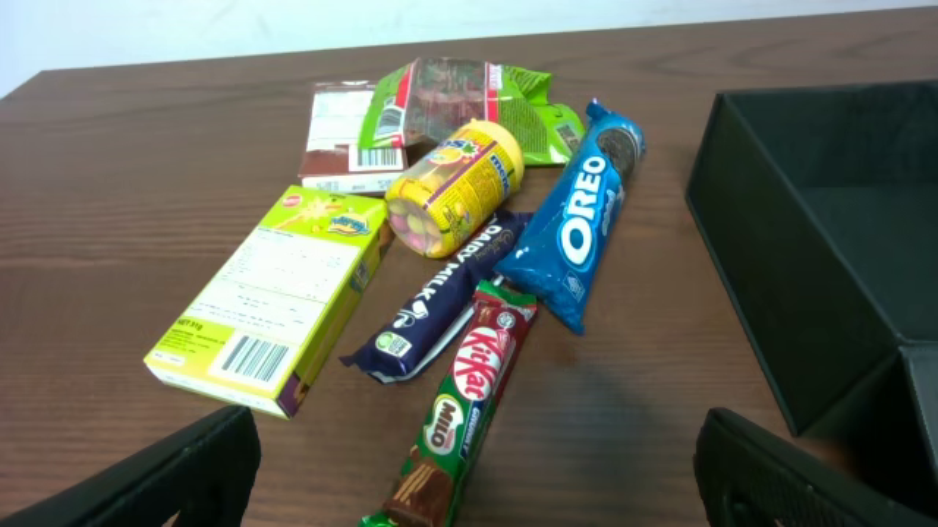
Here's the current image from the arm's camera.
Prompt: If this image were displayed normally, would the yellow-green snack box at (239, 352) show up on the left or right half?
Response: left

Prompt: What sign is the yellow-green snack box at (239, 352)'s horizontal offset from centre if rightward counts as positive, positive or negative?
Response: negative

